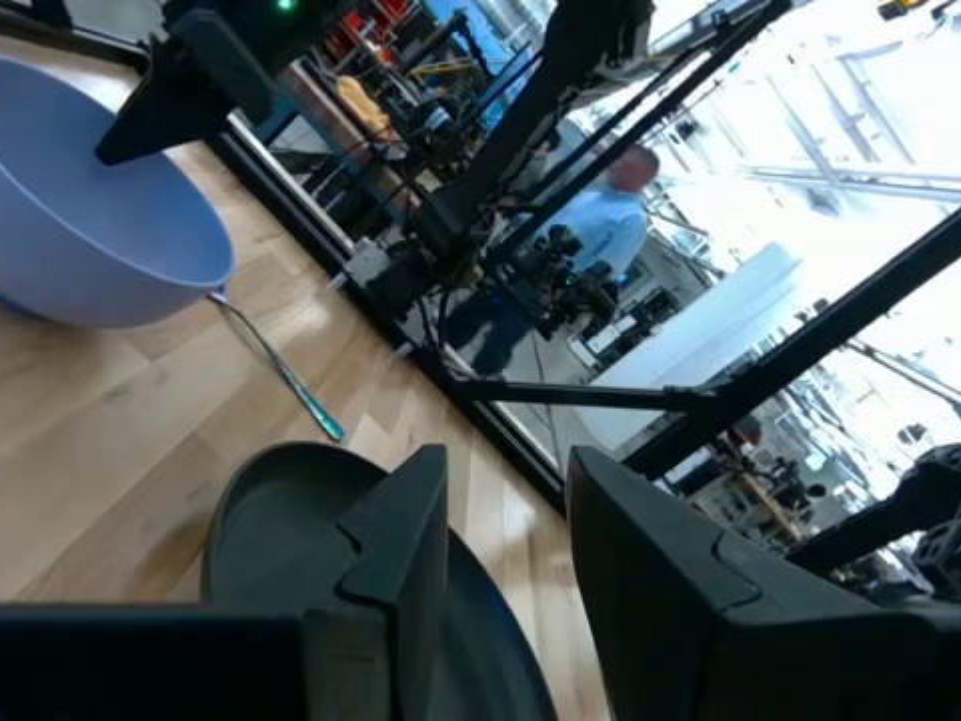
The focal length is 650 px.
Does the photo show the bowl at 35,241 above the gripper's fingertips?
Yes.
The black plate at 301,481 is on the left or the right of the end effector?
Left, that's it.
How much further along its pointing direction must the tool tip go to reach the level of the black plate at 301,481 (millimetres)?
Approximately 243 mm.
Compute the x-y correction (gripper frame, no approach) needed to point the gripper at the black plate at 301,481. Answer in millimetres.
Move the gripper 105 mm left and 141 mm down.
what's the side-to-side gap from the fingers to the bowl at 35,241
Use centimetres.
Probably 18.7 cm left.
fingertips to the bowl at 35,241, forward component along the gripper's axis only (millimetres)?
172 mm along the approach axis.
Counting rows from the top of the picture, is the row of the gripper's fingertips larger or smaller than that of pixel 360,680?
The row number is smaller for the gripper's fingertips.
